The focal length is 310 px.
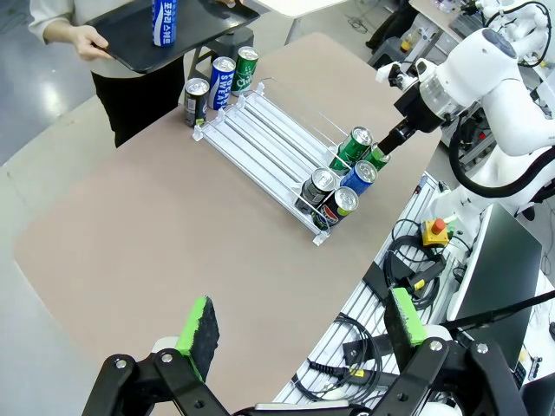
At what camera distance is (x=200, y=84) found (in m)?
0.625

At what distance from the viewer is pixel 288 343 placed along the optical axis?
57.0 cm

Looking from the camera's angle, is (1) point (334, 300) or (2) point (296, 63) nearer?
(1) point (334, 300)

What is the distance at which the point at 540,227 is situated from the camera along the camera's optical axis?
244.4cm

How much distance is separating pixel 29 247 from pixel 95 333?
0.227m

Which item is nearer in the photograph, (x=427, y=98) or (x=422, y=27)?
(x=427, y=98)

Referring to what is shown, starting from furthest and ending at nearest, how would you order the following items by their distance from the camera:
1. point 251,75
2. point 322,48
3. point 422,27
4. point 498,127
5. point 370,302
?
point 422,27
point 322,48
point 370,302
point 251,75
point 498,127

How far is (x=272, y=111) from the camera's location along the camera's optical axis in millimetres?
790

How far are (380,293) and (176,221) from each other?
0.571m

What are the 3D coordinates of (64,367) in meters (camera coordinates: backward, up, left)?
(-1.070, -0.714, 0.966)

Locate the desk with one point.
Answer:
(174,225)

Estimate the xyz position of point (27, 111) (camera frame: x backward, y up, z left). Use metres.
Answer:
(-1.501, 0.647, 1.615)

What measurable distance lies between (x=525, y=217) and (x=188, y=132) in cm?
314.4

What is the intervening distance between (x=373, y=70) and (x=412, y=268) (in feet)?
2.290

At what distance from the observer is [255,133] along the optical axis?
0.743m

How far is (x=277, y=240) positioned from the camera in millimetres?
653

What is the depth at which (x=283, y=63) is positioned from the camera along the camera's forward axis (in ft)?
2.937

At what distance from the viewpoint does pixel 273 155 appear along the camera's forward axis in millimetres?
731
